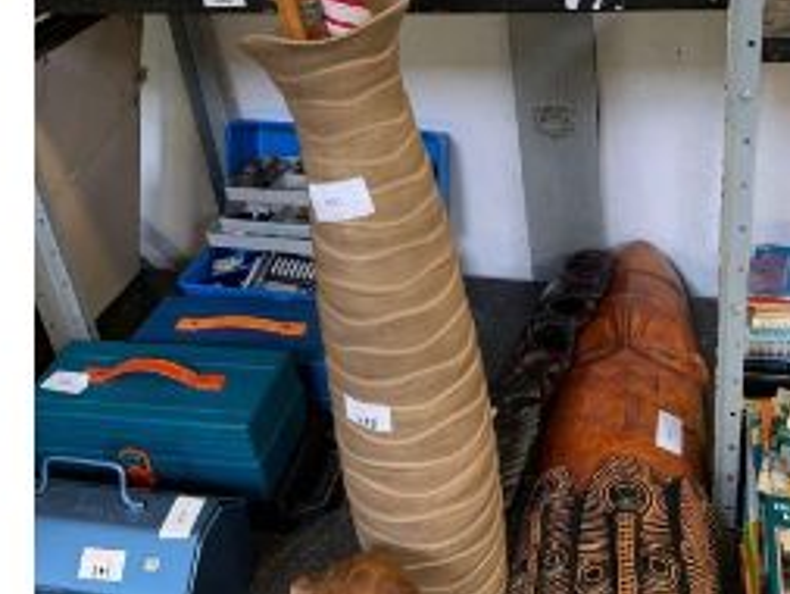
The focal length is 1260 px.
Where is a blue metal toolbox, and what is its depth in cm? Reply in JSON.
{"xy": [176, 414], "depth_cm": 136.5}
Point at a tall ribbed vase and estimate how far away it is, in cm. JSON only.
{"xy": [398, 326], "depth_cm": 109.7}
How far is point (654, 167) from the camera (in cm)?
175.0
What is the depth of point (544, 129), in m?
1.72
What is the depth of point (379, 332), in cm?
109.8
